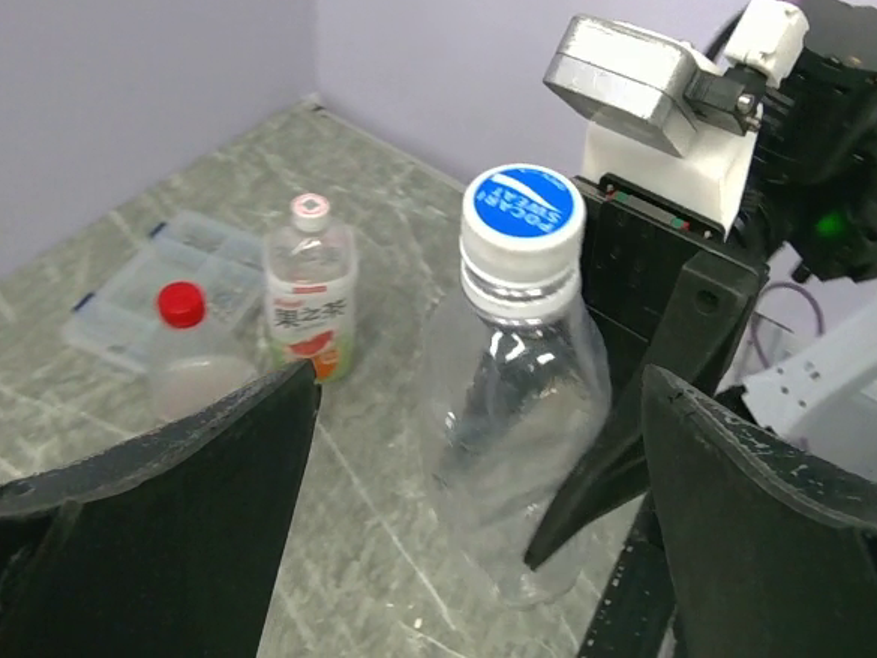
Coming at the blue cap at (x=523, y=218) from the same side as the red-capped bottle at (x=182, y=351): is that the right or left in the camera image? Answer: left
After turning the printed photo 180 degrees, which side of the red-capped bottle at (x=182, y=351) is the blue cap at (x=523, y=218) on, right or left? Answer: left
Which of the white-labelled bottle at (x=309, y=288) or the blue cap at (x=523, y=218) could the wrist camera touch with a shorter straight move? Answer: the blue cap
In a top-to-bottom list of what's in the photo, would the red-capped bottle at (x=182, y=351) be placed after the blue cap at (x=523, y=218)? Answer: yes
